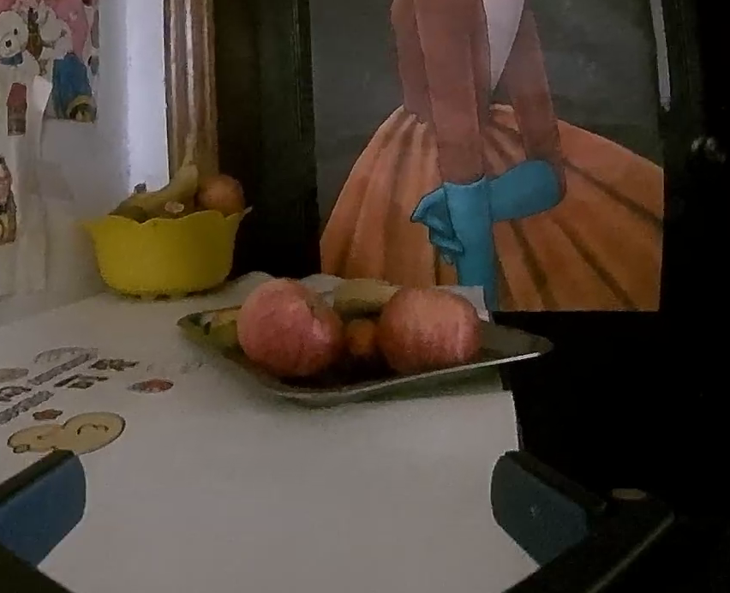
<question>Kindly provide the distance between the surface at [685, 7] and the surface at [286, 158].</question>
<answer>30.7 in.</answer>
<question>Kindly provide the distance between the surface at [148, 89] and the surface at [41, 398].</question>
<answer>25.0 in.</answer>
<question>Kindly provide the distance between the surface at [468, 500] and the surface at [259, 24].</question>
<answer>39.6 in.</answer>
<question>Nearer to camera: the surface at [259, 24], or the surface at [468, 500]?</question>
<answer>The surface at [468, 500].</answer>
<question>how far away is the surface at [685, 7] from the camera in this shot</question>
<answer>37.2 in.</answer>
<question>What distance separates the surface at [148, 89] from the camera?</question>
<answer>34.6 in.</answer>
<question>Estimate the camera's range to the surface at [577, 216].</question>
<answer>40.8 in.</answer>
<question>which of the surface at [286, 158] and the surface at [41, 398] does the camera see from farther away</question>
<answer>The surface at [286, 158].</answer>
